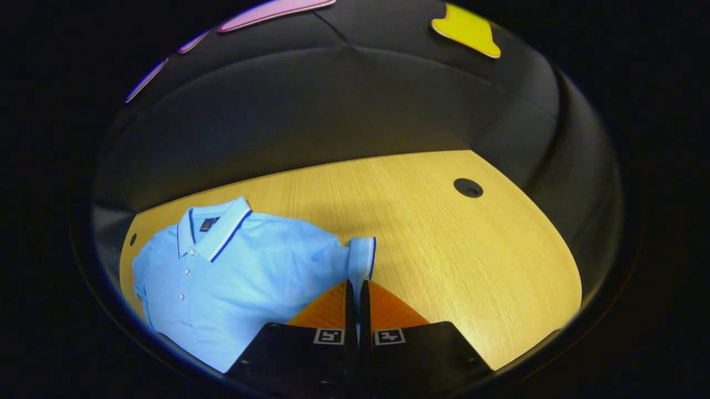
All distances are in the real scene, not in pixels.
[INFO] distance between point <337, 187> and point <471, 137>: 34.0 cm
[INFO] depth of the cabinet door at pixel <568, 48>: not found
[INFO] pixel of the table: <444, 249>
